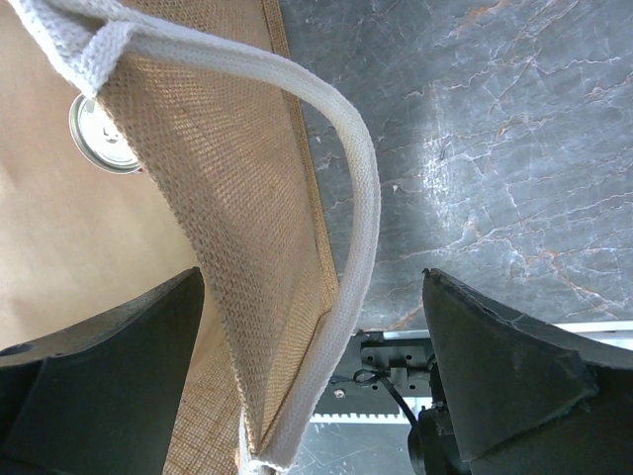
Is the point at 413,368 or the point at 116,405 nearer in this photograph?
the point at 116,405

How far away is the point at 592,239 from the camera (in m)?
0.325

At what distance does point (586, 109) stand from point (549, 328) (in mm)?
274

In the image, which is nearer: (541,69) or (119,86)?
(119,86)

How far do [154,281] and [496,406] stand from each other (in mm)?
307

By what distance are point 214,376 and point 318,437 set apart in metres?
0.268

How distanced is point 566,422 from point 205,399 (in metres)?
0.230

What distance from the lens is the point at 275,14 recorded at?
29.9 centimetres

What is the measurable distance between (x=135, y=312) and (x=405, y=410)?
377 millimetres

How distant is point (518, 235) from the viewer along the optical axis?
335 mm

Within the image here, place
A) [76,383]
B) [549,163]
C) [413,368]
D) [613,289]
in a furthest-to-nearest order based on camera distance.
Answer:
1. [413,368]
2. [613,289]
3. [549,163]
4. [76,383]

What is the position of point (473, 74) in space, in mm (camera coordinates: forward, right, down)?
(293, 120, -126)

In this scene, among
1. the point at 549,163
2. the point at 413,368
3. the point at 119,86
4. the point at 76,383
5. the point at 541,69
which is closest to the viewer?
the point at 76,383

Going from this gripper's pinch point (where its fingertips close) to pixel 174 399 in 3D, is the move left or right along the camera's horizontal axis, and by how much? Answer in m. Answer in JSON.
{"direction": "left", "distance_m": 0.042}

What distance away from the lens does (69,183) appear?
0.290m

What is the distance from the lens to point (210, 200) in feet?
0.390

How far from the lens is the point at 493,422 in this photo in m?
0.091

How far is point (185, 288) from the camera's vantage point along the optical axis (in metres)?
0.130

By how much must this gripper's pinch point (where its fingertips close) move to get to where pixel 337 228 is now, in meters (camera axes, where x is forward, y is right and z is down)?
(0.214, 0.022, -0.027)

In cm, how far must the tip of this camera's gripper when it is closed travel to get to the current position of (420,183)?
21.5

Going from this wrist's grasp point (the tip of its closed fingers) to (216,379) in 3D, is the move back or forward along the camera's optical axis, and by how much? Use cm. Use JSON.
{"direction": "forward", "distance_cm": 11.7}

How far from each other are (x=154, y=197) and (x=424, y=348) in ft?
0.973

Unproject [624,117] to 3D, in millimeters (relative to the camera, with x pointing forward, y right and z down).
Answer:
(286, 230, -91)

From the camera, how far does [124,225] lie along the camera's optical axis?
0.320 meters

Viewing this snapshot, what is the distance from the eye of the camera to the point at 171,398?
11.7 centimetres

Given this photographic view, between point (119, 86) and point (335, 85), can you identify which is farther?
point (335, 85)

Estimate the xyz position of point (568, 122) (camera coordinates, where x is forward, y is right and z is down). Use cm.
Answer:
(29.3, 19.4, -9.0)
